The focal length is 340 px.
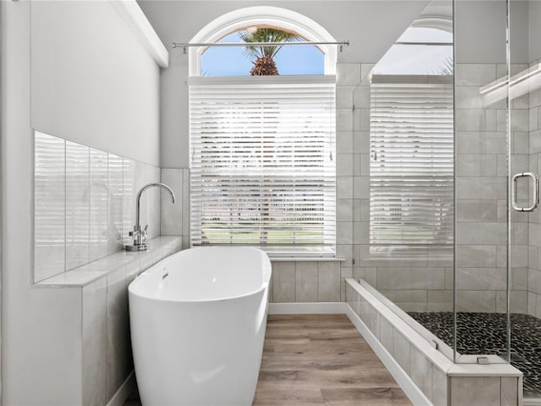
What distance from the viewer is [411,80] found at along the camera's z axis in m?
2.20

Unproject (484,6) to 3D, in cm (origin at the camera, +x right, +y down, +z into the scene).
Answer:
(101, -93, 166)

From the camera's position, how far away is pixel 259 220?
3.24 meters

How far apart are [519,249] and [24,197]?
2.83 meters

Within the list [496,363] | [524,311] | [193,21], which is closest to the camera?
[496,363]

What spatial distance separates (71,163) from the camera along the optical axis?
165 cm

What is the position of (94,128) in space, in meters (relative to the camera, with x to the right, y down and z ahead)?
(-0.99, -0.42, 1.90)

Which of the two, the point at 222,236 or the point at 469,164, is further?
the point at 222,236

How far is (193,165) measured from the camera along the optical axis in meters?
3.22

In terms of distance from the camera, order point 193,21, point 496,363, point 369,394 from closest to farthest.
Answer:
point 496,363
point 369,394
point 193,21

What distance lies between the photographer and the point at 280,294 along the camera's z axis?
3164 mm

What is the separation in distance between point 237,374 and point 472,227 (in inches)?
50.6

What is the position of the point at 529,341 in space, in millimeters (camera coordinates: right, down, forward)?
(1580, 848, 2142)

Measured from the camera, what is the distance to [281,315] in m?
3.12

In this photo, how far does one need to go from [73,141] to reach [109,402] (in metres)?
1.26

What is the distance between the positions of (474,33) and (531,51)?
1118 mm

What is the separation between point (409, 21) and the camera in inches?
128

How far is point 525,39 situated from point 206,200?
105 inches

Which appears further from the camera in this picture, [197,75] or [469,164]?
[197,75]

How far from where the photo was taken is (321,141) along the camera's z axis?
10.6 feet

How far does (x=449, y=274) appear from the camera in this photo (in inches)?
71.1

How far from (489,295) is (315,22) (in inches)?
107
